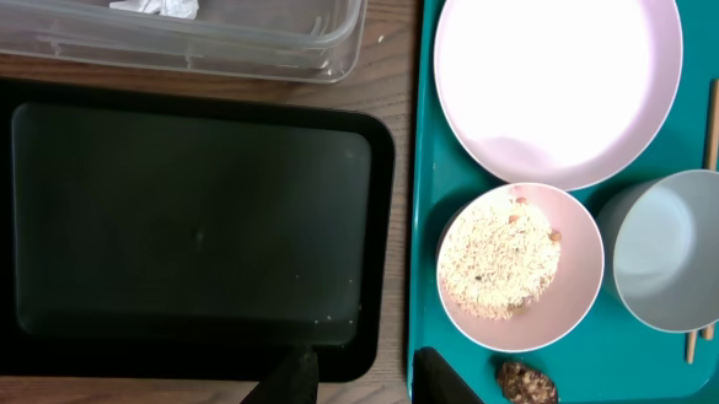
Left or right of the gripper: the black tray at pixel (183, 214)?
left
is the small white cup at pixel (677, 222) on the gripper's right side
yes
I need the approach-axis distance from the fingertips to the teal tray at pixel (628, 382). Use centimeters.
around 18 centimeters
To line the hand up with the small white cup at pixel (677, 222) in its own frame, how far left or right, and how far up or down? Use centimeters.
26 centimeters right, 7 centimeters down
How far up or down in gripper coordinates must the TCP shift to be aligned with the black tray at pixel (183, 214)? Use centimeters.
5 centimeters down
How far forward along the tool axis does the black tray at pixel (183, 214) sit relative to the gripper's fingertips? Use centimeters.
around 19 centimeters
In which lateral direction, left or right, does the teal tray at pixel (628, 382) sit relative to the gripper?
right
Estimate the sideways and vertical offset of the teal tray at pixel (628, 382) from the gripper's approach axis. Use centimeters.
23 centimeters right, 21 centimeters down
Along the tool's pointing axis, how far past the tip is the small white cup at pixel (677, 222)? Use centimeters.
around 22 centimeters
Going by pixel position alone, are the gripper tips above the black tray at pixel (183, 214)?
no
